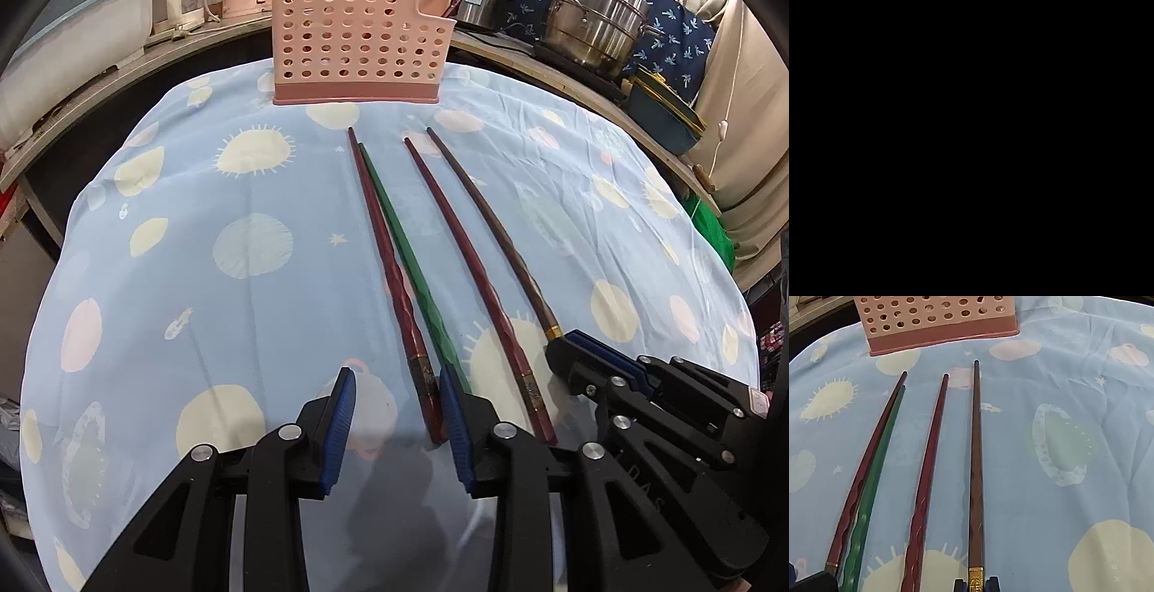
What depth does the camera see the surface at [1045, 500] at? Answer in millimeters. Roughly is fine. 147
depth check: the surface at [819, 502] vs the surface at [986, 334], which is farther surface at [986, 334]
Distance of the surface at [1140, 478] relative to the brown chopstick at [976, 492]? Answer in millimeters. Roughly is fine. 93
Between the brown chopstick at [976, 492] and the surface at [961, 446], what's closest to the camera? brown chopstick at [976, 492]
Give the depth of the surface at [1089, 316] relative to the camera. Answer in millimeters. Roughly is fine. 324
